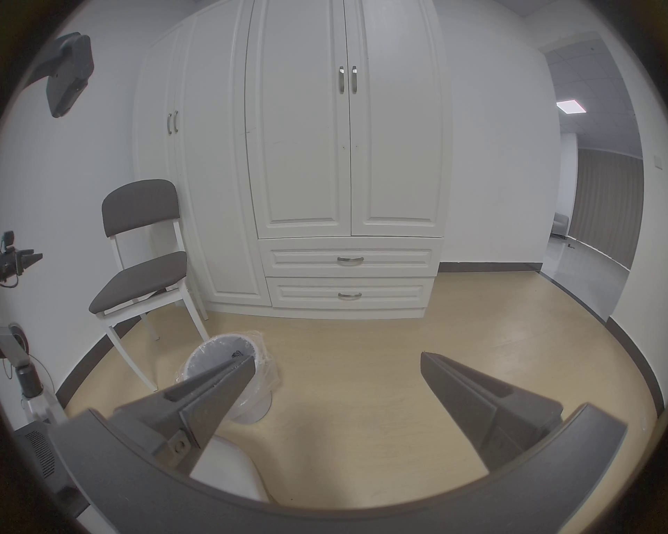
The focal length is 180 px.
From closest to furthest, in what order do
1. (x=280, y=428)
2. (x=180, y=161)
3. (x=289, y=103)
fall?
(x=280, y=428)
(x=289, y=103)
(x=180, y=161)

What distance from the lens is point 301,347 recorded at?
2.504 feet

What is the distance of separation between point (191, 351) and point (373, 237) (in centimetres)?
99.8

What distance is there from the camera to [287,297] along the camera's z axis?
0.87 meters

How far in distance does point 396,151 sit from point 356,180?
0.19 meters

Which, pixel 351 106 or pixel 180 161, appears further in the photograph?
pixel 180 161

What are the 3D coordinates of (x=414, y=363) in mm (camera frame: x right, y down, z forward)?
(333, 394, 653)

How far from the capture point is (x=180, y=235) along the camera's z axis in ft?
2.30

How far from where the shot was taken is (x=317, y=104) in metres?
0.51

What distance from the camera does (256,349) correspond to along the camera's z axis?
18.18 inches

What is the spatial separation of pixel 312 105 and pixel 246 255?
26.59 inches

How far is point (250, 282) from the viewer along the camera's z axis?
84.9cm

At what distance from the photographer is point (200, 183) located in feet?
2.11

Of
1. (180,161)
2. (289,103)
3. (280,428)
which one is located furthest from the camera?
(180,161)

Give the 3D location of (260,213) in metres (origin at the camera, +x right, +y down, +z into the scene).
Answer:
(-0.302, -0.224, 0.696)

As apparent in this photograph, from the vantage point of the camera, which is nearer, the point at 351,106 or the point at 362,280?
the point at 351,106

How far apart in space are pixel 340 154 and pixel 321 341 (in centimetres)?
77.5

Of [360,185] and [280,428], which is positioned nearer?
[280,428]

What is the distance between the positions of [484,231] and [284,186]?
1.46m

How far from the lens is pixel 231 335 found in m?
0.50

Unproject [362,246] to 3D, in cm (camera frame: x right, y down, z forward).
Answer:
(11.5, -8.5, 72.8)

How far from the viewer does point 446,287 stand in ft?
3.77

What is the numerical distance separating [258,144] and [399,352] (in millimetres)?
1023
